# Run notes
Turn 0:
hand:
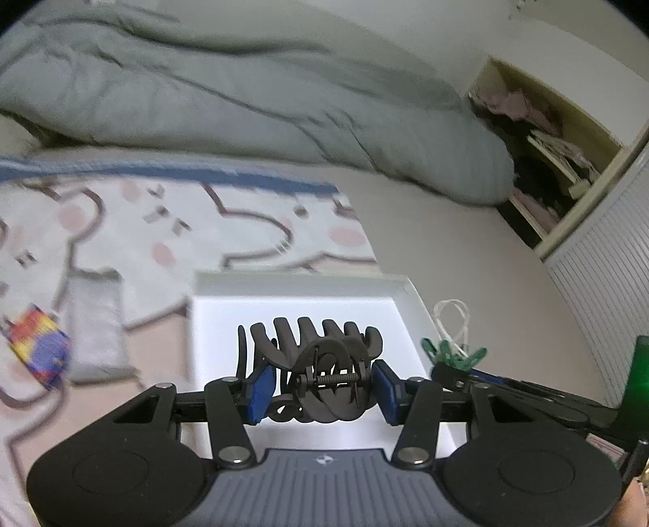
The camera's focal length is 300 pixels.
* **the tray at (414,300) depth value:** 0.454 m
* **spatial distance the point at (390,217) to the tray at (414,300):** 0.313 m
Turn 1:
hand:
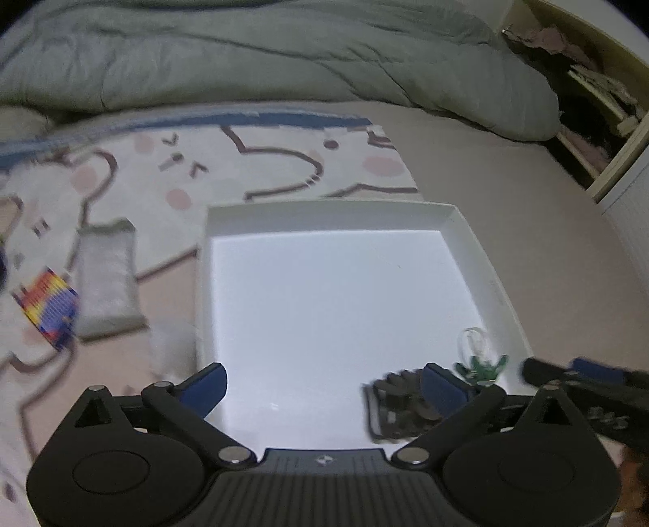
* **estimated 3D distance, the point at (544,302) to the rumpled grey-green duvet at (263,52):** 0.735 m
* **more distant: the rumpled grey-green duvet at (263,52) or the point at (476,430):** the rumpled grey-green duvet at (263,52)
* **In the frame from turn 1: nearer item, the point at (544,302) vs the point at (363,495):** the point at (363,495)
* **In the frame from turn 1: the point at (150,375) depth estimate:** 0.238 m
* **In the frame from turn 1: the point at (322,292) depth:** 0.322 m
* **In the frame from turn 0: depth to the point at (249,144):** 0.597 m
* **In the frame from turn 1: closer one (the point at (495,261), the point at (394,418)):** the point at (394,418)
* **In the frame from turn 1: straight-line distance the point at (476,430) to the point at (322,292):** 0.259 m
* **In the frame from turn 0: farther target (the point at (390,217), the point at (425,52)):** the point at (425,52)
